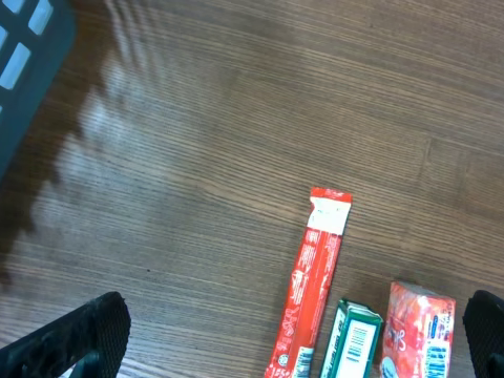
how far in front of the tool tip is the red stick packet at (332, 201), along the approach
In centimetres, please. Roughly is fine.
15 cm
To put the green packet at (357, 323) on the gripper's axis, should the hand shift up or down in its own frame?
Down
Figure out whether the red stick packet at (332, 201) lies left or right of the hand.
Right
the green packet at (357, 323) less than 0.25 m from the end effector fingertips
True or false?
True
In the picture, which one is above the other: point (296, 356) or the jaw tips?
The jaw tips
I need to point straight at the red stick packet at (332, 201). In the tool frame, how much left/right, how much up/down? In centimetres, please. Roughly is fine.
Right by 3 cm, then down by 5 cm
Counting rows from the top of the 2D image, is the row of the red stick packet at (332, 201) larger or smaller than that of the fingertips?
Smaller
